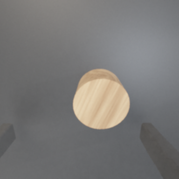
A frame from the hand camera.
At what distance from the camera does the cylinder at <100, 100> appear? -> 7.8 cm
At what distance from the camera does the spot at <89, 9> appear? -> 8.4 cm
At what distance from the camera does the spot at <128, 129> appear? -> 11.7 cm
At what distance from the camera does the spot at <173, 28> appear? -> 8.6 cm
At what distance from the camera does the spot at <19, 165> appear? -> 13.6 cm
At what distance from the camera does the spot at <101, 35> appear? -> 8.9 cm
